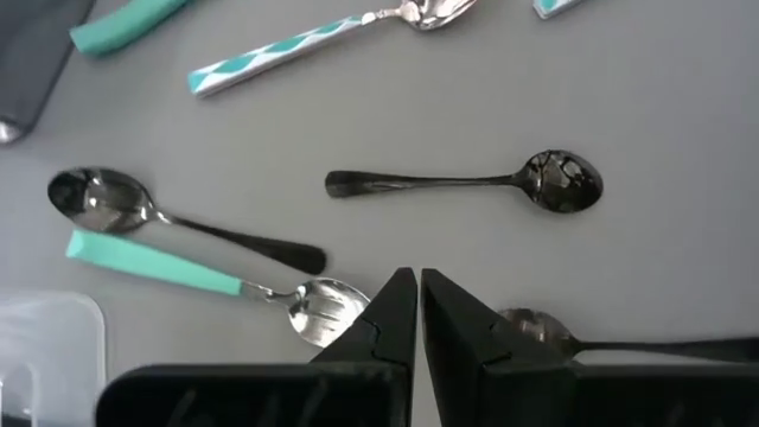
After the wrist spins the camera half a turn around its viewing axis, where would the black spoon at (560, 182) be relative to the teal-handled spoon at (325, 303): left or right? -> left
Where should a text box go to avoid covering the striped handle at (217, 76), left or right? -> right
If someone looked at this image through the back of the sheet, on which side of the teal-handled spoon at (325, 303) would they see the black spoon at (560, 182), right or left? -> left
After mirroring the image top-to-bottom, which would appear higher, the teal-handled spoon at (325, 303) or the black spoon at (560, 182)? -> the teal-handled spoon
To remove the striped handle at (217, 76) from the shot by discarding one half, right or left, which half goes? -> left
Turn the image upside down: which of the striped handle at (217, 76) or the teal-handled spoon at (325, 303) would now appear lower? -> the striped handle
